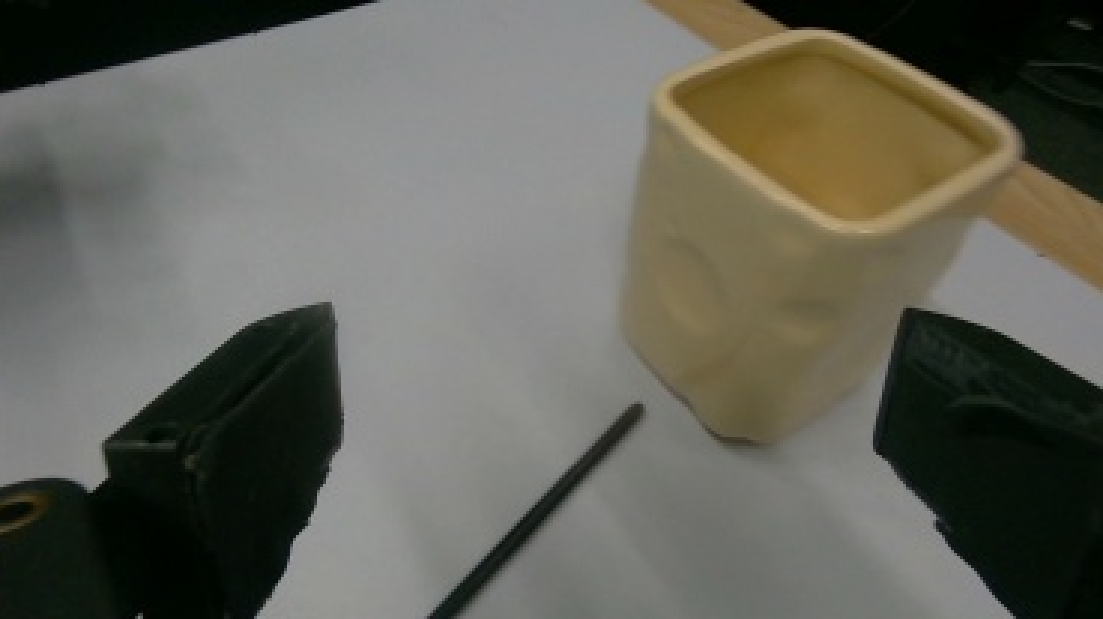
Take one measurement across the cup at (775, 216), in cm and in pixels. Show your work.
Actual size ≈ 12.8 cm
Edges: (666, 381), (883, 55)
Apparent size = √((883 - 666)² + (381 - 55)²) = 392 px
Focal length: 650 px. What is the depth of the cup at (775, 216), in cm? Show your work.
Depth = focal length · actual size / apparent size = 650 · 12.8 / 392 = 21.2 cm
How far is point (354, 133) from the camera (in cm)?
35.6
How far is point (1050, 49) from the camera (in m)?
1.63
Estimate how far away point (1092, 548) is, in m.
0.06
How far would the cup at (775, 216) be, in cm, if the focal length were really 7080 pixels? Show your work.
Depth = focal length · actual size / apparent size = 7080 · 12.8 / 392 = 231.2 cm
